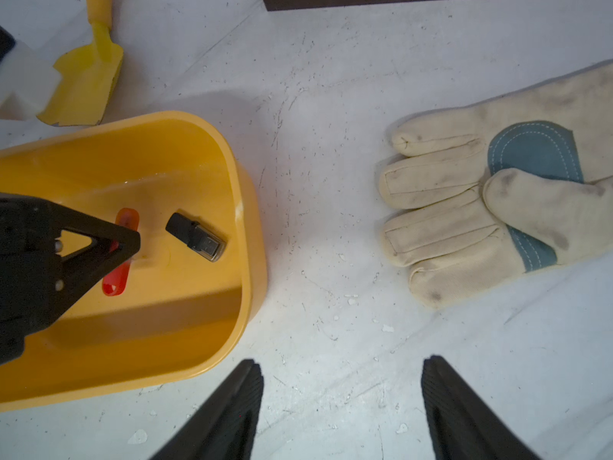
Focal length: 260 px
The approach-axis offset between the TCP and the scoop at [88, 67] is 23.0 centimeters.
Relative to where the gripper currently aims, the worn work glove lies 16.9 centimeters to the right and 2.9 centimeters up.
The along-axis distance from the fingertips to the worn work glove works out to 14.4 centimeters.
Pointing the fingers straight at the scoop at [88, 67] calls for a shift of 25.2 centimeters to the left and 10.5 centimeters up.
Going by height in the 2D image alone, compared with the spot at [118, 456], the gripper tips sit higher.
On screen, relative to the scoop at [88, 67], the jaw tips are lower.
